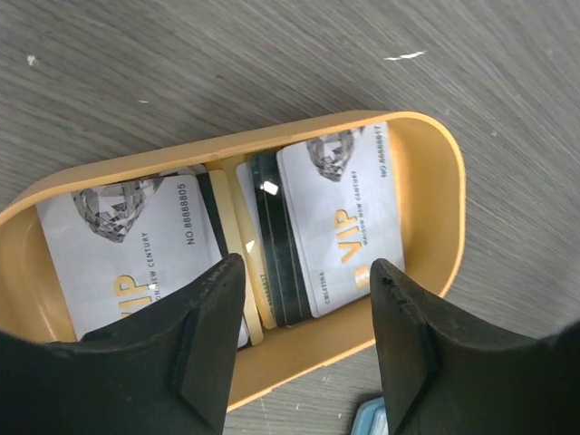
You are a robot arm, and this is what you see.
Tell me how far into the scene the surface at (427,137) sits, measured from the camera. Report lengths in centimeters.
16.8

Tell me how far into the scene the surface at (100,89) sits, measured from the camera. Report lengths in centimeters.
14.8

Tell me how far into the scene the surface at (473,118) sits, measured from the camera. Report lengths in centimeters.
22.3

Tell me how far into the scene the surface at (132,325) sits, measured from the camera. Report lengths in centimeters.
8.4

